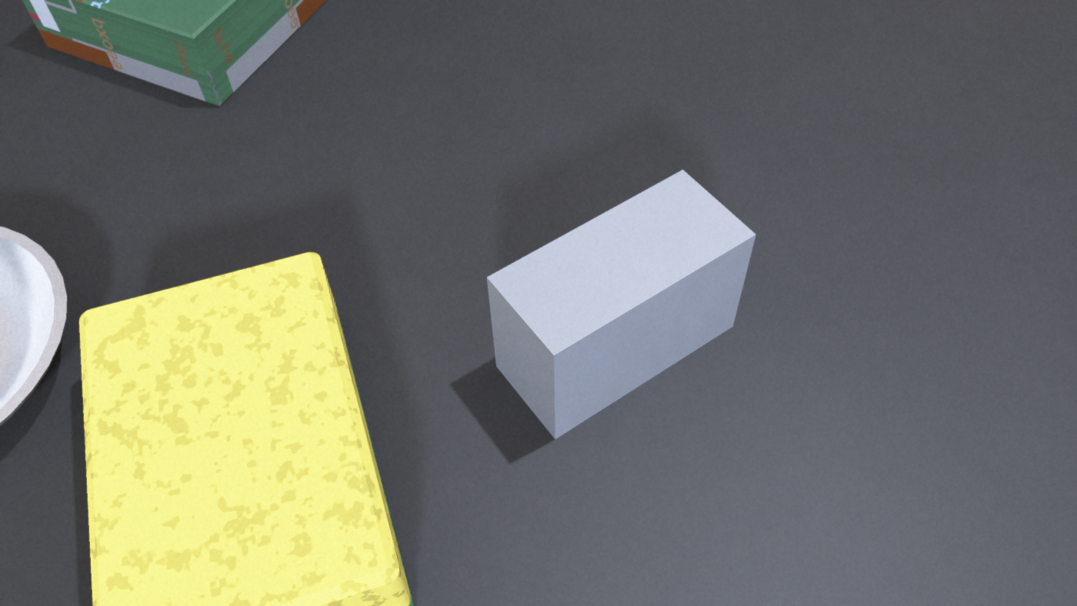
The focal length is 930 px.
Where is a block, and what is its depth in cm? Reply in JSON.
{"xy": [618, 300], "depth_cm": 20.0}
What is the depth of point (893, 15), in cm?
31.5
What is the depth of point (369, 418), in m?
0.225
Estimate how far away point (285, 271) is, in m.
0.219
